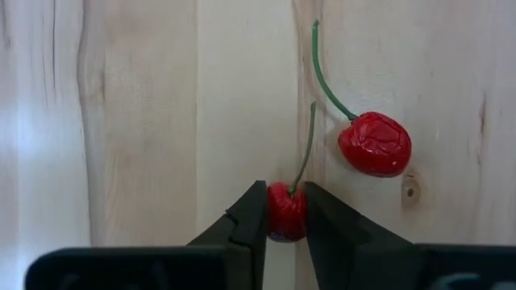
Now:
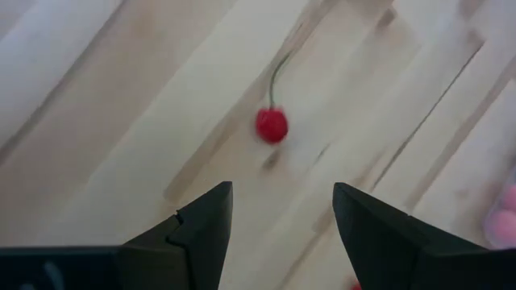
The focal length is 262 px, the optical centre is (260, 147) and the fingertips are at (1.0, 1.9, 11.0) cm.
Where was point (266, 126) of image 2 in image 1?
[368, 152]
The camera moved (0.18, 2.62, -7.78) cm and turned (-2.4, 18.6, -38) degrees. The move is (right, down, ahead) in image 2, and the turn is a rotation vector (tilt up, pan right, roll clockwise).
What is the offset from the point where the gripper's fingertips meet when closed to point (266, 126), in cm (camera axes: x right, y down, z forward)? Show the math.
Same point in image 1: (368, 152)
Lens distortion: small
Corrected for the turn = (368, 152) rotated by (2.4, -18.6, 38) degrees = (263, 176)
Shift in y = 176 - 126 = 50 px
Pixels from centre = 176 - 147 = 29 px
Depth = (focal length * move down - pixels from centre * move ahead) / shift = (262 * 2.62 - 29 * (-7.78)) / 50 = (686.44 - (-225.62)) / 50 = 912.06 / 50 = 18.2 cm
Right of the camera = (x - centre x) * depth / focal length = (266 - 260) * 18.2 / 262 = 0.4 cm
Down from the camera = (y - centre y) * depth / focal length = (126 - 147) * 18.2 / 262 = -1.5 cm
Offset = (right, down, depth) - fingertips = (0.4, -1.5, 18.2) - (1.0, 1.9, 11.0) = (-0.6, -3.4, 7.2) cm
Between the fingers? no
